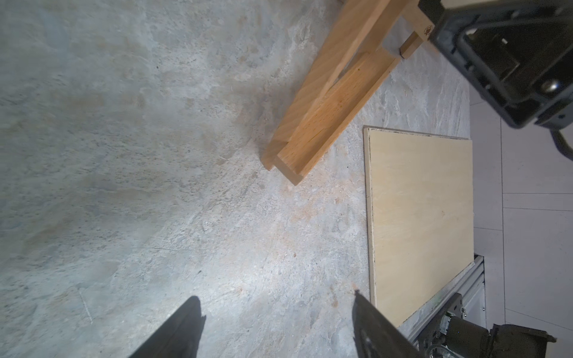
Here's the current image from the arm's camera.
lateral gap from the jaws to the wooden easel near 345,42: right 4.1 cm
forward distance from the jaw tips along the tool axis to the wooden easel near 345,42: 8.4 cm
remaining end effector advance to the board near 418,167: 27.7 cm
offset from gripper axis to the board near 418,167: right 25.6 cm, down 4.4 cm
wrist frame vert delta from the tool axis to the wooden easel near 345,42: up 10.7 cm
